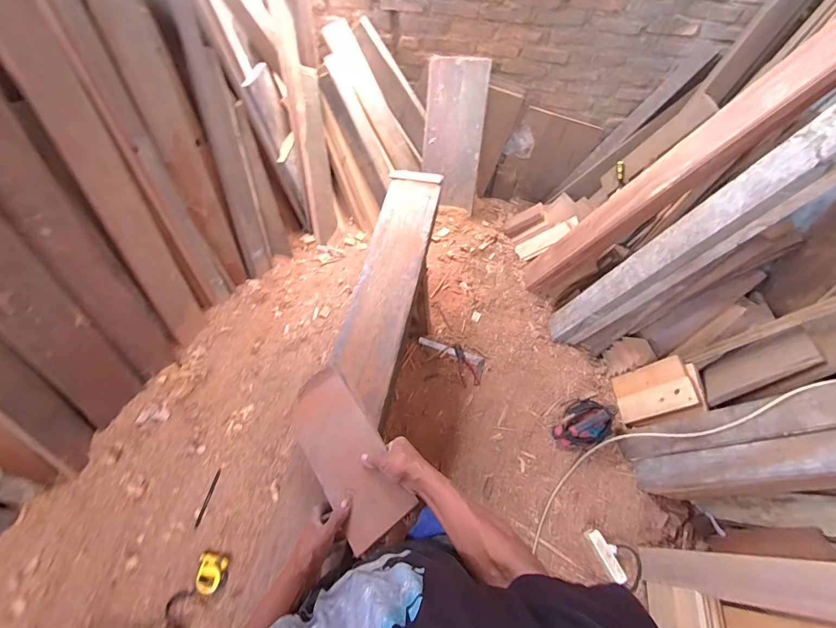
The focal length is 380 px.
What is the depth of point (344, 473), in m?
0.732
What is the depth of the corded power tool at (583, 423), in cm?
144.3
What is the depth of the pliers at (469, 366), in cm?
165.2
